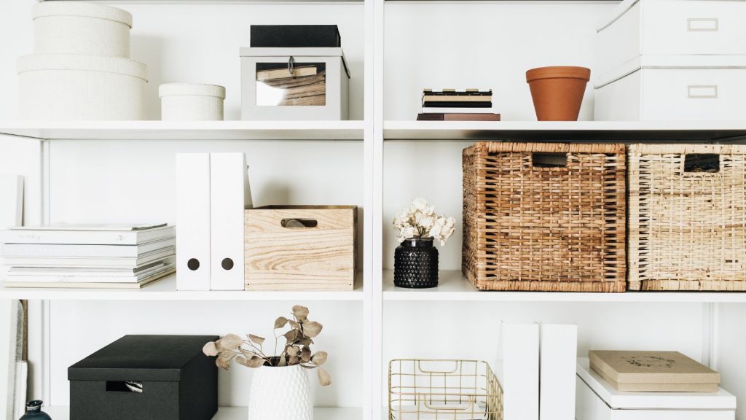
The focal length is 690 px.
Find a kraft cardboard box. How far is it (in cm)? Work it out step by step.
Position in the image: (653, 370)
Endpoints: (590, 363), (718, 380)
Size in pixels = sqrt((718 - 590)^2 + (380 - 363)^2) = 129 px
True size ≈ 30.7 cm
Depth = focal length * true size / size in pixels = 690 * 30.7 / 129 = 164.2 cm
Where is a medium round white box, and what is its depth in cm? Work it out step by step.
Position in the image: (81, 87)
Endpoints: (20, 85), (145, 90)
Size in pixels = sqrt((145 - 20)^2 + (90 - 85)^2) = 125 px
True size ≈ 28.3 cm
Depth = focal length * true size / size in pixels = 690 * 28.3 / 125 = 156.2 cm
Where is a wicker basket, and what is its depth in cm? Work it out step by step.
Position in the image: (544, 216)
Endpoints: (463, 206), (623, 227)
Size in pixels = sqrt((623 - 463)^2 + (227 - 206)^2) = 161 px
True size ≈ 36.2 cm
Depth = focal length * true size / size in pixels = 690 * 36.2 / 161 = 155.1 cm
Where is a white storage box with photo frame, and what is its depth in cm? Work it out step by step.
Position in the image: (293, 84)
Endpoints: (241, 83), (348, 84)
Size in pixels = sqrt((348 - 241)^2 + (84 - 83)^2) = 107 px
True size ≈ 24.7 cm
Depth = focal length * true size / size in pixels = 690 * 24.7 / 107 = 159.3 cm
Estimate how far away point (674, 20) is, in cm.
155.8
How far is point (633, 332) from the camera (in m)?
1.908
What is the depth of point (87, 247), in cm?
157.6
